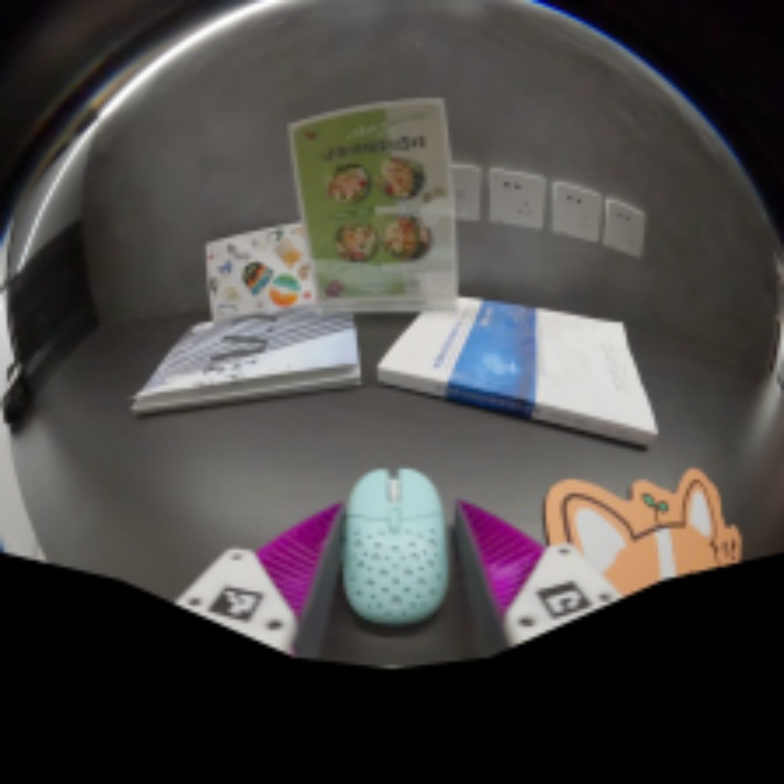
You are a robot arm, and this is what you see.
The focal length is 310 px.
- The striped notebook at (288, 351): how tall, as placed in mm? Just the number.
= 23
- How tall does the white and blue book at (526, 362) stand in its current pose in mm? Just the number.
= 30
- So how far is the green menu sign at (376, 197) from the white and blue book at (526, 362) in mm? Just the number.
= 278
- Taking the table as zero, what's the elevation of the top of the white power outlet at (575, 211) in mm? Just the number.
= 231
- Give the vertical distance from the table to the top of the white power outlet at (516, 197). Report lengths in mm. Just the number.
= 222
